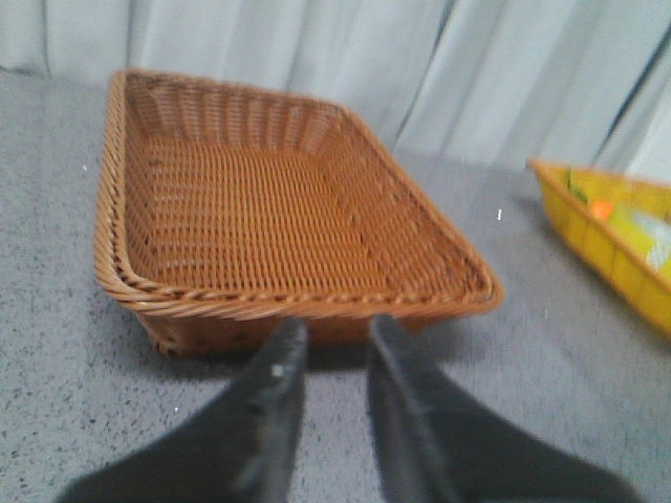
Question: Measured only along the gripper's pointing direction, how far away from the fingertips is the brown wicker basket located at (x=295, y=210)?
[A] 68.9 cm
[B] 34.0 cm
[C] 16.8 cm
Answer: [B] 34.0 cm

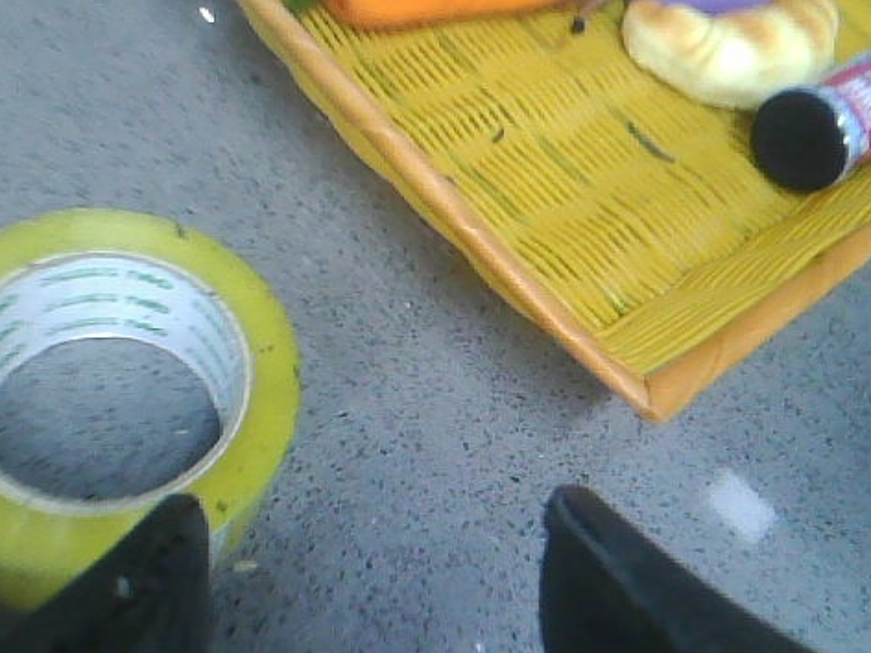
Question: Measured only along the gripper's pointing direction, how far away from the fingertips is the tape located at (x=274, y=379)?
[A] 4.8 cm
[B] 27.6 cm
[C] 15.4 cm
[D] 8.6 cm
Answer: [C] 15.4 cm

